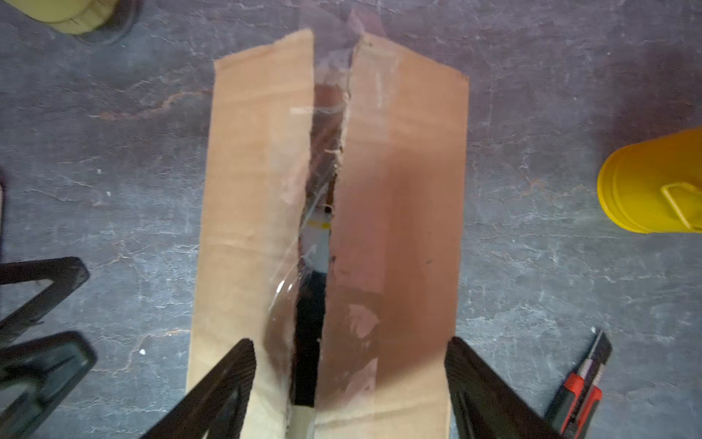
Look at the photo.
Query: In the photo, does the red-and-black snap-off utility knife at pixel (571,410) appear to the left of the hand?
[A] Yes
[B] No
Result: B
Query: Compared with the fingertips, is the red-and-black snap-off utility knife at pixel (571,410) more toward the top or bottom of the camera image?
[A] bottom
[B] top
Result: A
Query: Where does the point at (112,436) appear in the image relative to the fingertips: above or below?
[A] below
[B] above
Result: A
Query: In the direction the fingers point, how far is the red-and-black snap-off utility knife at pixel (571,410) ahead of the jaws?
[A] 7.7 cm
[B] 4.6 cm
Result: A
